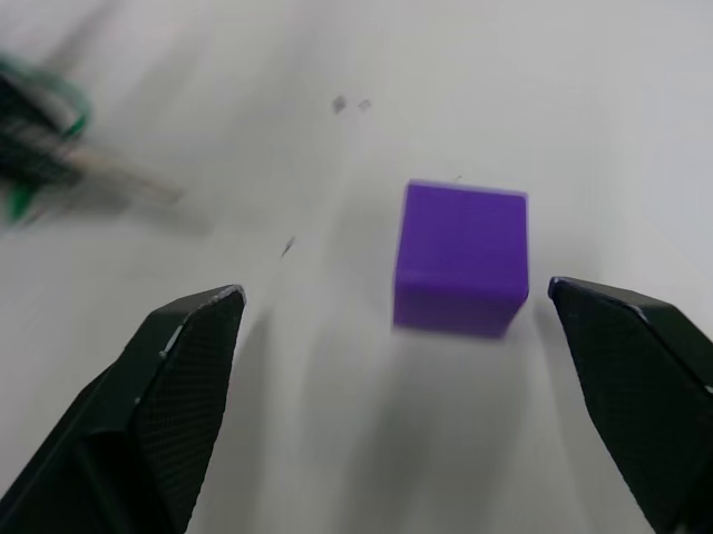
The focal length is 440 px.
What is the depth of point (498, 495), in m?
0.092
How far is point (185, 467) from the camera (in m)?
0.067
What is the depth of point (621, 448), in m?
0.076
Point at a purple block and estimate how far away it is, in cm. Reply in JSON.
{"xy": [461, 257], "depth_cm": 9.3}
